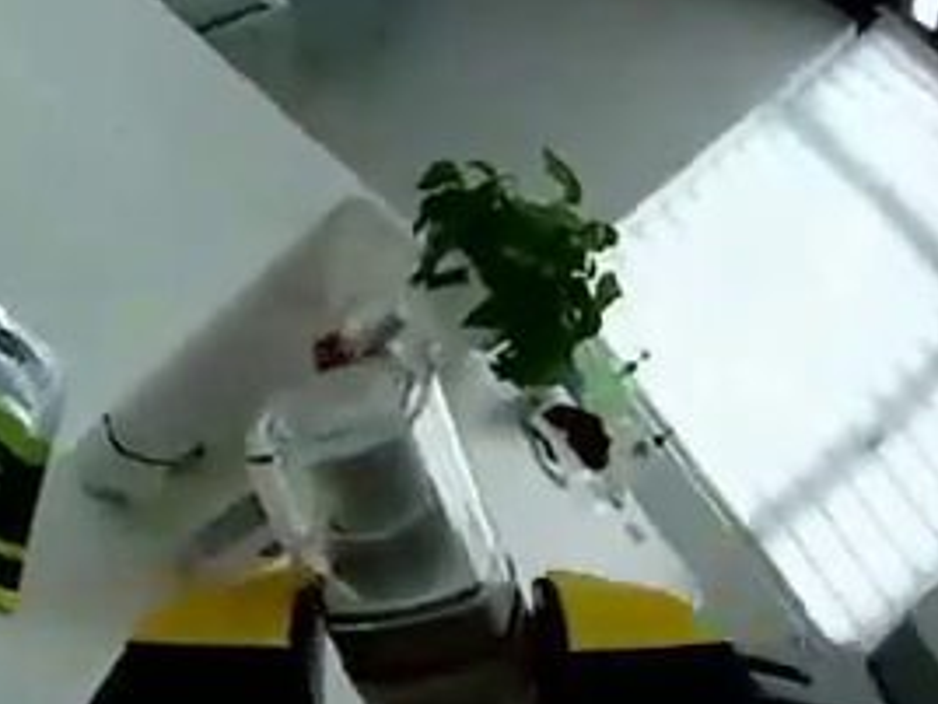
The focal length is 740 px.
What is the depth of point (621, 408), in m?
1.841
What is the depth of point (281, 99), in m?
3.542
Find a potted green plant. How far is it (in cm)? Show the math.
Location: (526, 253)
Opposite edges: (439, 164), (592, 337)
Span in pixels = sqrt((592 - 439)^2 + (337 - 164)^2) = 231 px
Actual span ≈ 36.2 cm
Distance from the camera = focal length * actual span / span in pixels = 740 * 36.2 / 231 = 116.0 cm
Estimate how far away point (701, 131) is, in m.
2.706
